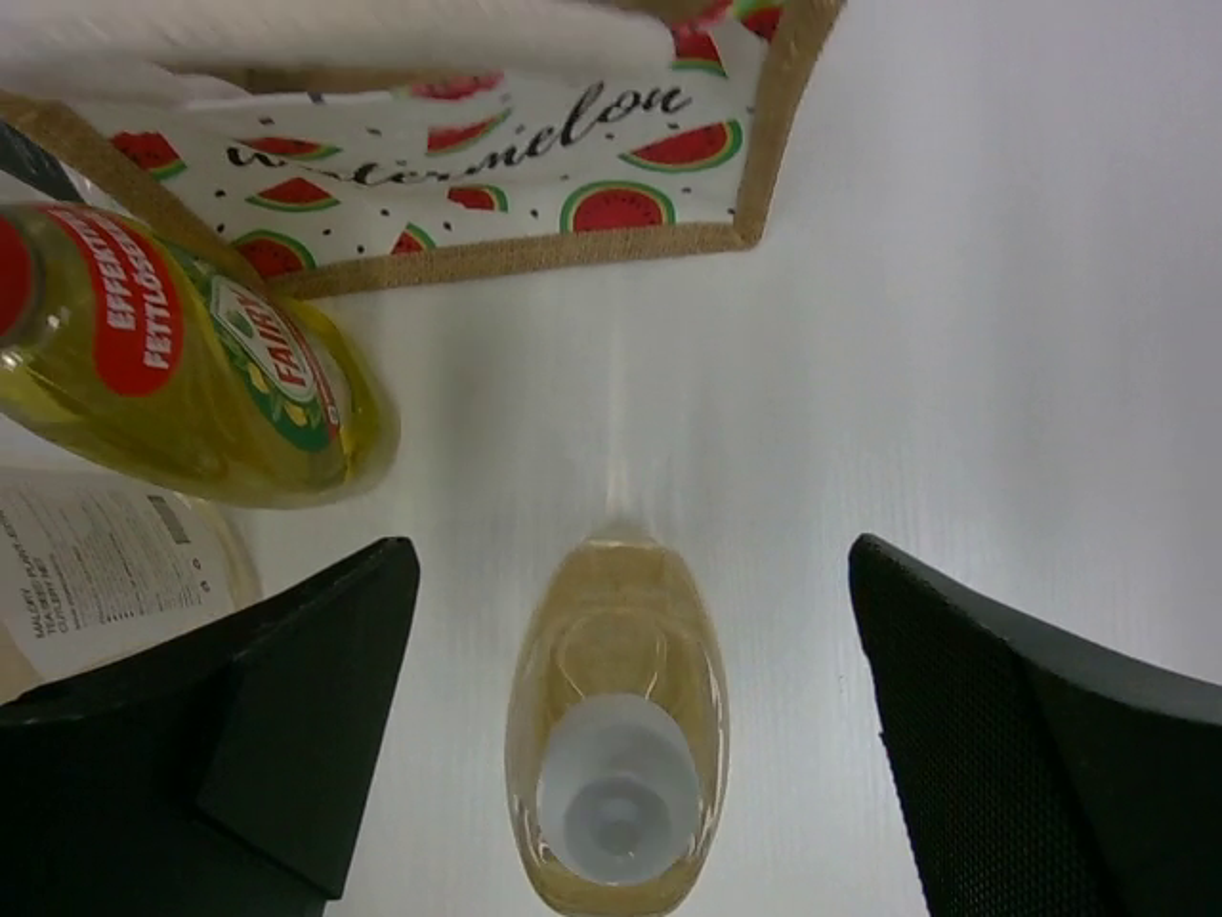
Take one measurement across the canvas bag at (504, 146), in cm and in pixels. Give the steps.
Physical size ≈ 21.5 cm
Opposite edges: (105, 192), (792, 114)
Size in the image = √((792 − 105)² + (192 − 114)²) = 691 px
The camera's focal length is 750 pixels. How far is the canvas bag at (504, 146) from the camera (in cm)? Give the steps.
Depth = focal length × physical size ÷ size in the image = 750 × 21.5 ÷ 691 = 23.3 cm
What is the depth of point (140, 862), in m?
0.070
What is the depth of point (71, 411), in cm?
15.5
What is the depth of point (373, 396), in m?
0.303
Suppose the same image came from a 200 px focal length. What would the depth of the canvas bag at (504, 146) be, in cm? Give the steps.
Depth = focal length × physical size ÷ size in the image = 200 × 21.5 ÷ 691 = 6.2 cm
